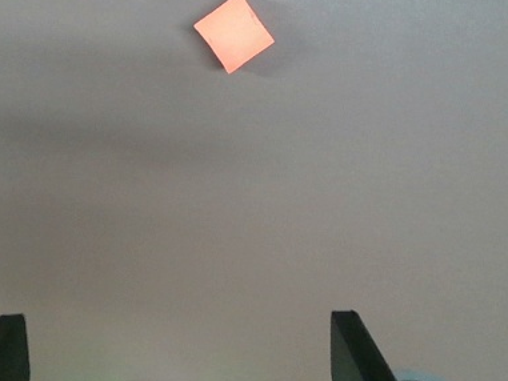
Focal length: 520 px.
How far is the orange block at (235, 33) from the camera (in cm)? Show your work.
Real size ≈ 6.9 cm
Opposite edges: (215, 6), (253, 57)
Apparent size = √((253 − 215)² + (57 − 6)²) = 64 px
Depth = focal length × real size ÷ apparent size = 520 × 6.9 ÷ 64 = 56.1 cm
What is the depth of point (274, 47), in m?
0.59
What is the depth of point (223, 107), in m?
0.61
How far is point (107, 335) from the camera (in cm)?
70.6
